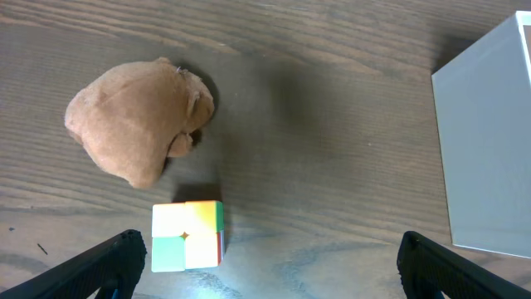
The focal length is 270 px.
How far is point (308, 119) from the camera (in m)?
0.284
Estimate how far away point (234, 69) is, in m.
0.291
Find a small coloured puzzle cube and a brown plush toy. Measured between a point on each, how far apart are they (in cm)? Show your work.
Small coloured puzzle cube: at (187, 229), depth ≈ 20.4 cm
Brown plush toy: at (135, 113), depth ≈ 19.0 cm
Offset in the image plane ≈ 9.2 cm
Depth offset = 20.4 - 19.0 = 1.4 cm
Straight-line distance = √(offset in the image plane² + depth offset²) = √(9.2² + 1.4²) = 9.3 cm
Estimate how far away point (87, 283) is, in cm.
7.2
